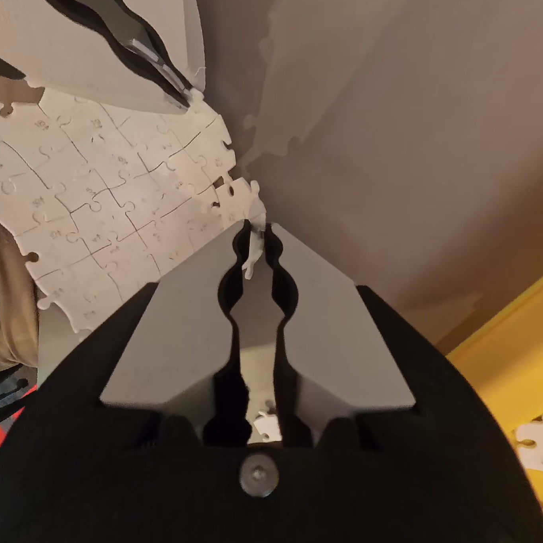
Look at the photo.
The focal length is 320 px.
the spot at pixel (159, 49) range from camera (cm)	10.4
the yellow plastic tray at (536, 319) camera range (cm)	9.9
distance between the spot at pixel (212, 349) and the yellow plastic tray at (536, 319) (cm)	9.4
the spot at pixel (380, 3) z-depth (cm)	11.2
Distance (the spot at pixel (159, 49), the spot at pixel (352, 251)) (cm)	11.3
